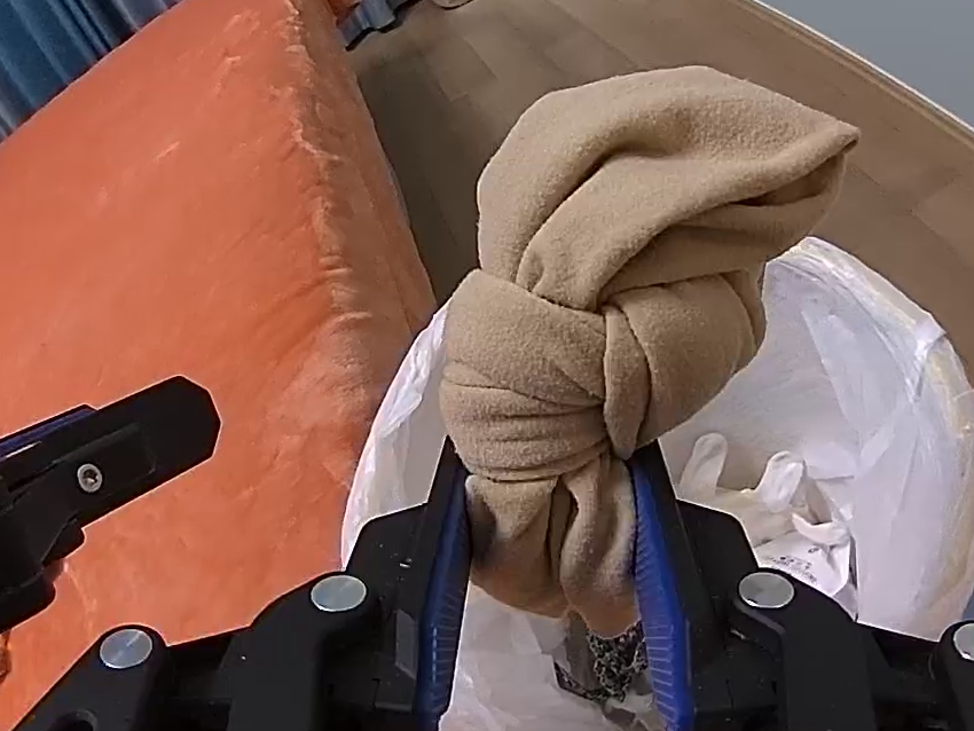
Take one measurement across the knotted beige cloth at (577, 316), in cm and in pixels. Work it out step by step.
Physical size ≈ 4.1 cm
Endpoints: (476, 269), (723, 385)
Apparent size = √((723 - 476)² + (385 - 269)²) = 273 px
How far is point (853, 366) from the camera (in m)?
0.301
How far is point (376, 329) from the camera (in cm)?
47.6
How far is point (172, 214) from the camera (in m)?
0.609
